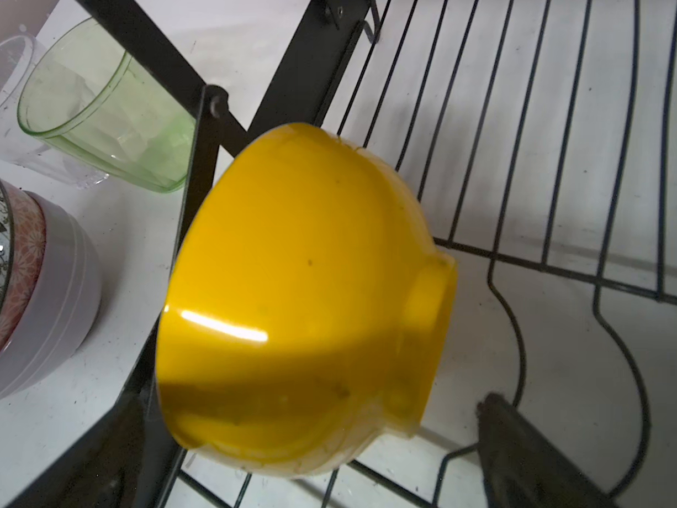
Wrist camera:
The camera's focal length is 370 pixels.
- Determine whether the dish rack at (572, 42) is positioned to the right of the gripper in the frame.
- Yep.
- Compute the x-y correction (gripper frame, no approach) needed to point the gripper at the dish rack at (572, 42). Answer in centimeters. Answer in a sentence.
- The in-plane displacement from the gripper axis to the dish rack at (572, 42) amounts to 12.8 centimeters right and 7.0 centimeters up.
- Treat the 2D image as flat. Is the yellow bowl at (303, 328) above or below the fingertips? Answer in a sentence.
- In the 2D image, the yellow bowl at (303, 328) is above the fingertips.
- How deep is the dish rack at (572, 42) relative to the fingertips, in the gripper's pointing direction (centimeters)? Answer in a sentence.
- Along where the gripper points, the separation between its tips and the dish rack at (572, 42) is 12.9 centimeters.
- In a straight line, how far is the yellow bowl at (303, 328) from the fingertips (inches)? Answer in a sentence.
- The distance from the fingertips to the yellow bowl at (303, 328) is 1.0 inches.
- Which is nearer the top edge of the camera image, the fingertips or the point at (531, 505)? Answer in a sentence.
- The fingertips are closer to the top edge than the point at (531, 505).
